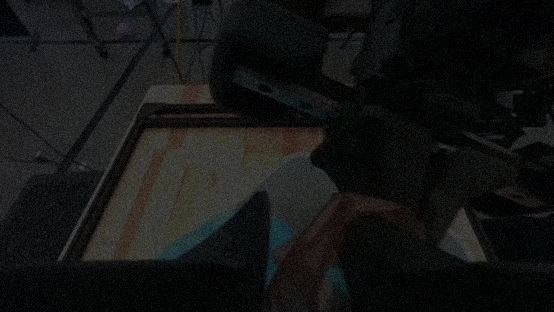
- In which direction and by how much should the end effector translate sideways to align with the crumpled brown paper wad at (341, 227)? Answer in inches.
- Maybe 0.4 inches right.
